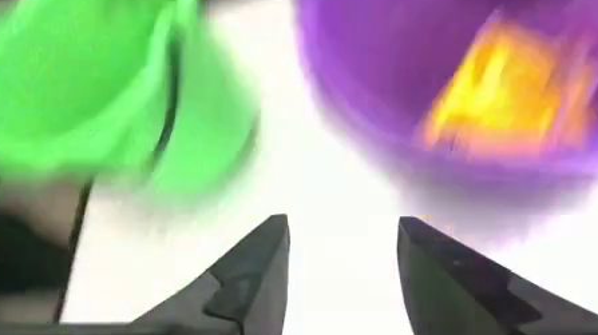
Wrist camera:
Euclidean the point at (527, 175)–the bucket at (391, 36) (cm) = 11.6
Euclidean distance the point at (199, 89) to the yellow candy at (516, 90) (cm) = 17.1
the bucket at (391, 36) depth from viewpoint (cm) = 22.6
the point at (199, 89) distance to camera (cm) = 24.5
